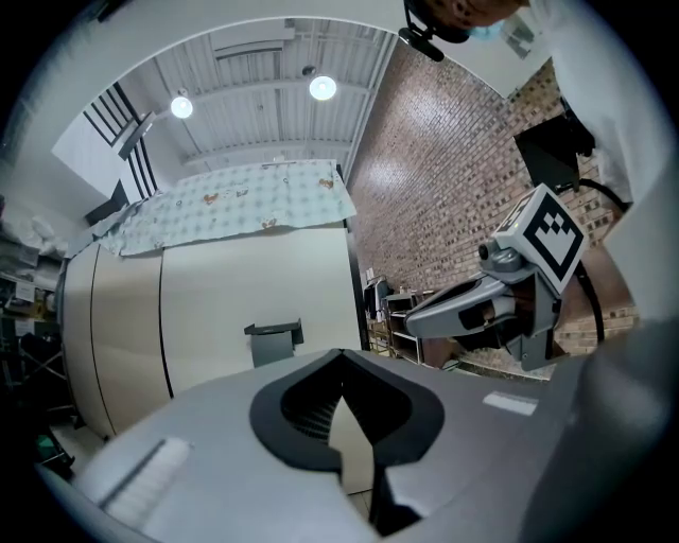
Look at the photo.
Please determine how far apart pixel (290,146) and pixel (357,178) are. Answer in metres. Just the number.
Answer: 2.11
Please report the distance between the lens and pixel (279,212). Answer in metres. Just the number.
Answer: 0.61
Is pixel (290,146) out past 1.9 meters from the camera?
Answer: Yes
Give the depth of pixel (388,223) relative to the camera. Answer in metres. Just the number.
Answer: 3.02
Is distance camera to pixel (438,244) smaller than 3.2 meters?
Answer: Yes
